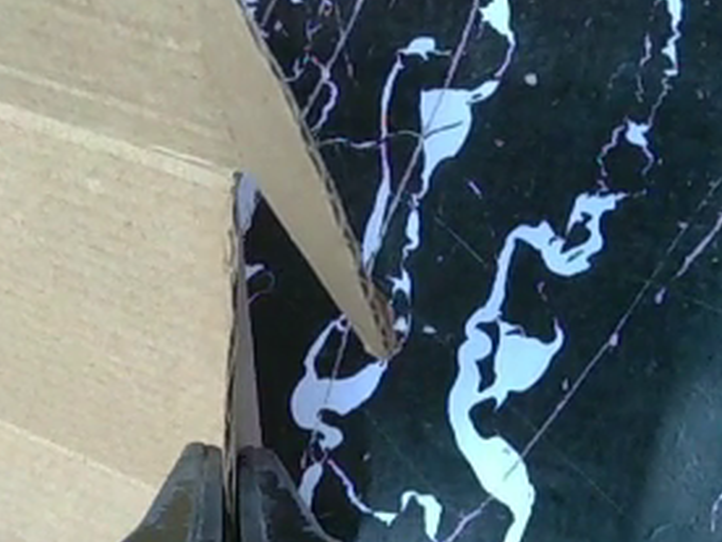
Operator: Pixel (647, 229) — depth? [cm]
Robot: 25.2
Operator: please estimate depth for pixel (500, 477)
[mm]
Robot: 254
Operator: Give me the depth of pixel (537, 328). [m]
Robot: 0.255
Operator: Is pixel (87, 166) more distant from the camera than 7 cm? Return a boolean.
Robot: True
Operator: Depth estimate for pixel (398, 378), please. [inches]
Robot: 10.3
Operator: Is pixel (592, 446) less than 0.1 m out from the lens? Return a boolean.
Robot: False
